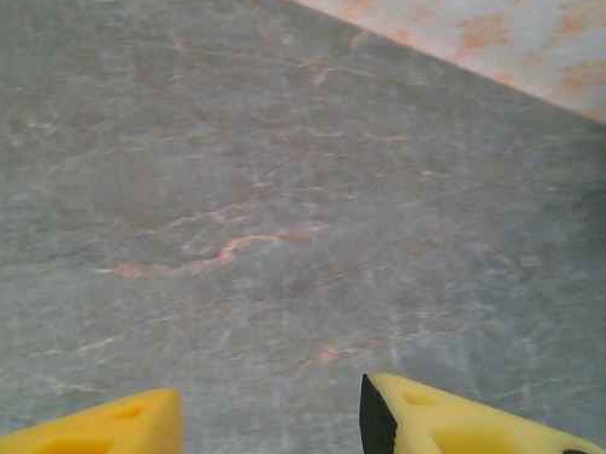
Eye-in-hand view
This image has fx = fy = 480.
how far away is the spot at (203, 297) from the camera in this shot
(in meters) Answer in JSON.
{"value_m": 0.353}
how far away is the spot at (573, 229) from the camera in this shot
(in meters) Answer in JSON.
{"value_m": 0.538}
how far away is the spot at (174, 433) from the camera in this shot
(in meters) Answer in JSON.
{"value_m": 0.088}
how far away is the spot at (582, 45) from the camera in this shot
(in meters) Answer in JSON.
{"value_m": 0.531}
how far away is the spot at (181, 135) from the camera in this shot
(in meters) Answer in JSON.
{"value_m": 0.388}
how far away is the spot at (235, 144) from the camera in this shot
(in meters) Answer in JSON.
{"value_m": 0.405}
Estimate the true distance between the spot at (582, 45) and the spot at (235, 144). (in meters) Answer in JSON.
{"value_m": 0.397}
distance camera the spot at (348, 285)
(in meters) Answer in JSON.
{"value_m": 0.405}
